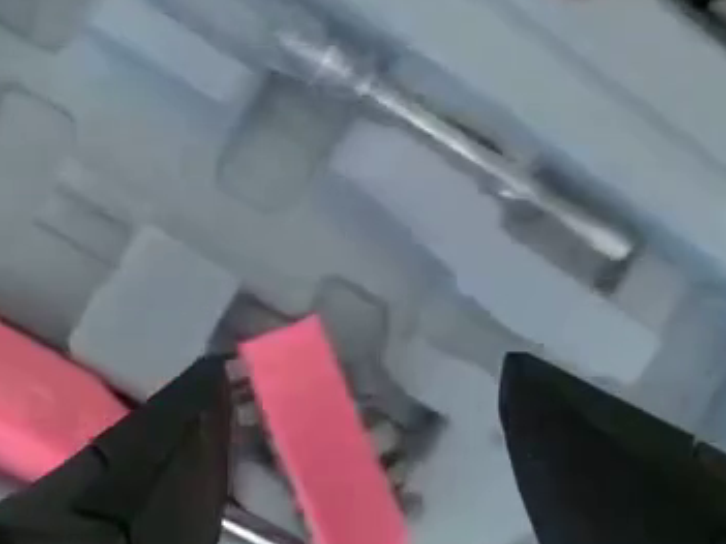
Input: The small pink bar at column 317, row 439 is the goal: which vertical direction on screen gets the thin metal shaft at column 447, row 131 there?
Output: down
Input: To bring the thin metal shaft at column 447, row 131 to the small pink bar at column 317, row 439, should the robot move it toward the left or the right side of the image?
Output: left
